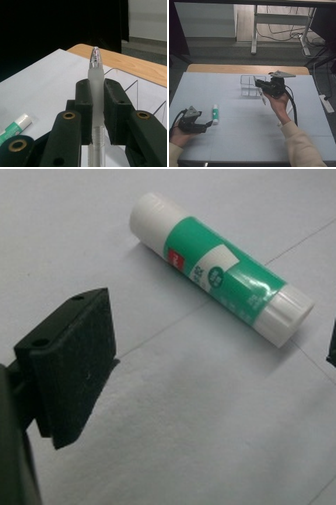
What distance separates the surface at (x=267, y=295) from the camera in centimeters?
12.1 cm
If you measured straight from the glue stick at (x=222, y=268) to the surface at (x=267, y=295) with a ruler, what would you get in centimeters?
2.3 cm
So how far away from us is the glue stick at (x=222, y=268) in this picture in centimeters?
12.9 cm
depth from camera for the surface at (x=91, y=251)
I need it in centimeters.
16.9 cm
Depth reading at the surface at (x=176, y=445) in centimeters?
12.1 cm
More than 7 cm between the camera and the surface at (x=150, y=309)? Return a boolean.
true
Quick one: how much further out is the surface at (x=5, y=344) than the surface at (x=193, y=479) in centimeters?
3.2 cm
Tell me how far into the scene the surface at (x=219, y=223) sits, measured from the camera. I need it in centimeters.
17.2 cm
